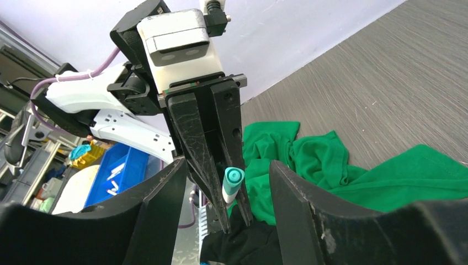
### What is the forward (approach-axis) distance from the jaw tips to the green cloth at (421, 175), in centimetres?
Approximately 9.7 centimetres.

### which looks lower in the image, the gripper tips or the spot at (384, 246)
In the image, the spot at (384, 246) appears lower than the gripper tips.

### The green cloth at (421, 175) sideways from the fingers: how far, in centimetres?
Best guess: 28.7 centimetres right.

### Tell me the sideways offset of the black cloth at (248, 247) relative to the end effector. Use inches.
Close to 1.2 inches right.

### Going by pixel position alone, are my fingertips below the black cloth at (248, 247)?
No.

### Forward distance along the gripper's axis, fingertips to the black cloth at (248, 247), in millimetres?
Looks like 26 millimetres.

